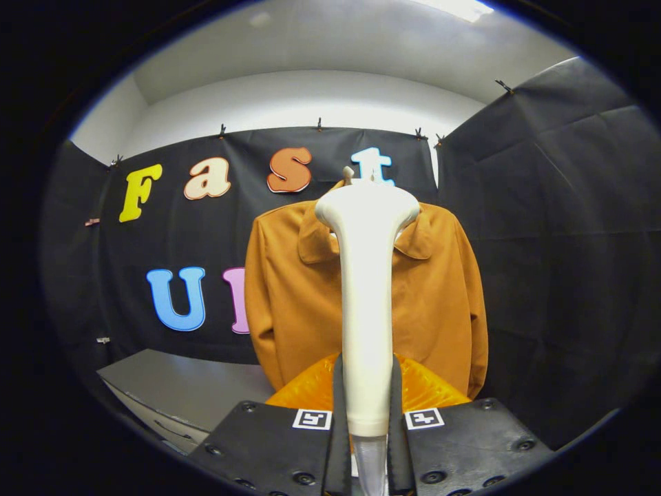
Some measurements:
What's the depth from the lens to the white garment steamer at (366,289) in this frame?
12.6 cm
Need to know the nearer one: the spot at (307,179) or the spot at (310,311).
the spot at (310,311)
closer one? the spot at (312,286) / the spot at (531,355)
the spot at (312,286)
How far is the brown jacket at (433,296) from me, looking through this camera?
37.1 cm
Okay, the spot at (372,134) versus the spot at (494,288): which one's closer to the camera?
the spot at (494,288)
